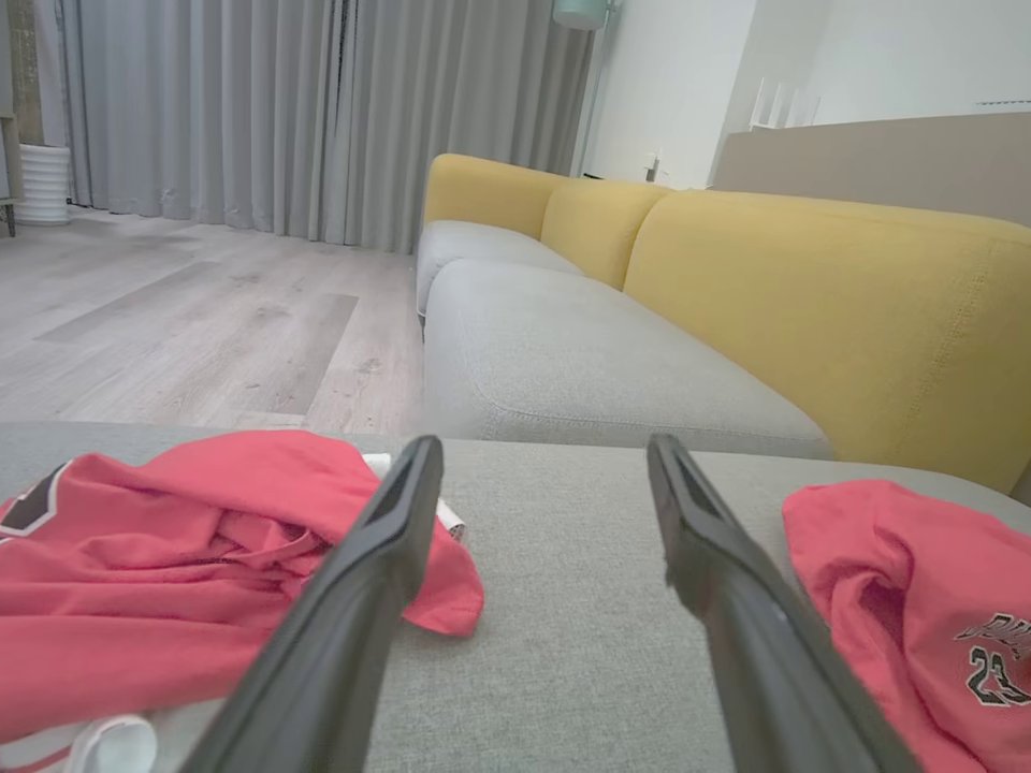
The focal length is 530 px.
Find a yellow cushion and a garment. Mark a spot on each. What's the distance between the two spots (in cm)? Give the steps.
Yellow cushion: at (906, 315), depth ≈ 73.2 cm
Garment: at (138, 567), depth ≈ 18.8 cm
Offset across the image ≈ 69.4 cm
Depth offset = 73.2 − 18.8 = 54.4 cm
Distance = √(offset across the image² + depth offset²) = √(69.4² + 54.4²) = 88.2 cm
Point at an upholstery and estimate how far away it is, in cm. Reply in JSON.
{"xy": [557, 366], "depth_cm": 73.0}
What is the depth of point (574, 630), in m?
0.259
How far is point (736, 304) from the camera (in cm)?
111.7
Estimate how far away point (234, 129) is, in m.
3.069
